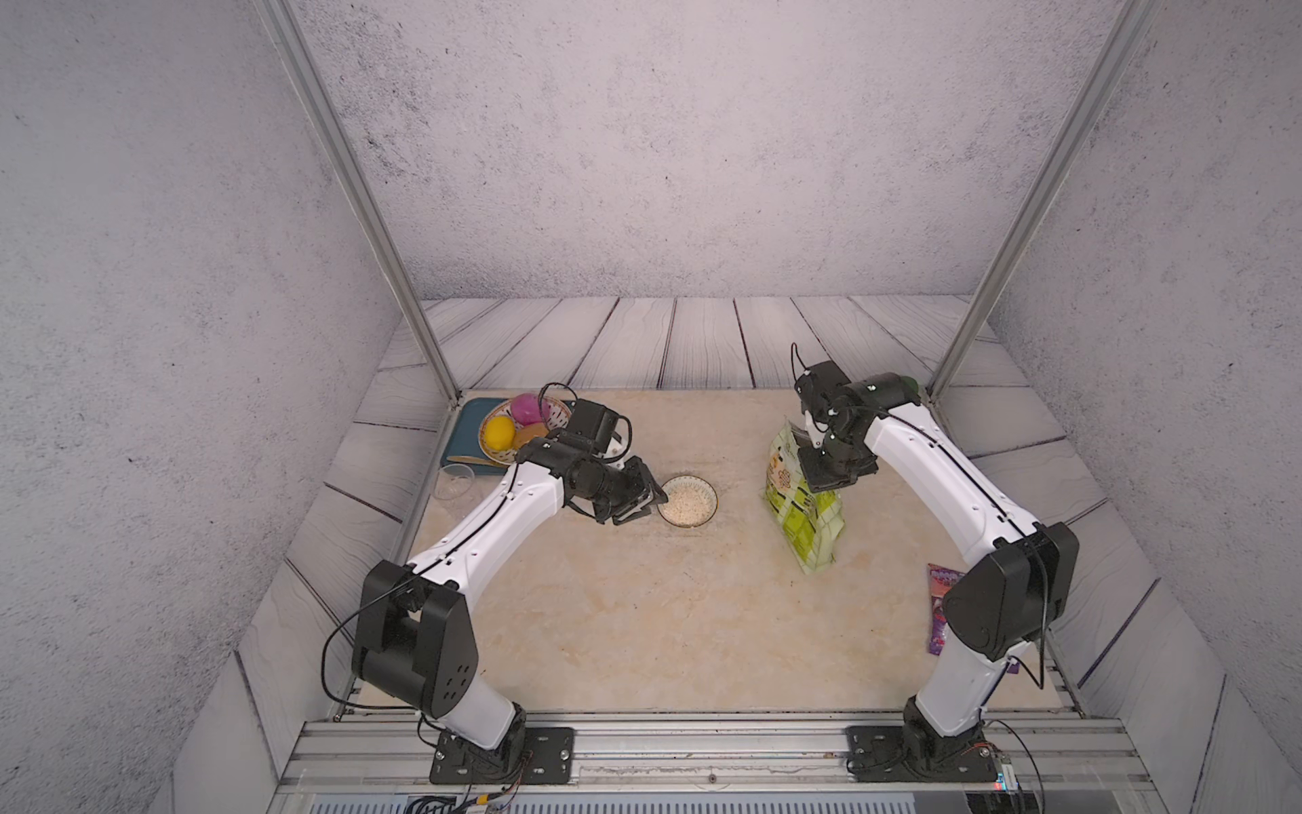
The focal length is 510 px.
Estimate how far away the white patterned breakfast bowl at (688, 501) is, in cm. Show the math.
Real size ≈ 10.6 cm
Endpoints: (682, 527), (695, 475)
Apparent size = √((695 - 682)² + (527 - 475)²) = 54 px
Distance = focal length × real size / apparent size = 510 × 10.6 / 54 = 100.1 cm
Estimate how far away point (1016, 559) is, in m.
0.455
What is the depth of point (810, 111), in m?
0.822
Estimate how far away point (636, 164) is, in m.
0.881
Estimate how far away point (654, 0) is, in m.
0.717
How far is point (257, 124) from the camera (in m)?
0.691
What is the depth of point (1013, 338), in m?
1.008
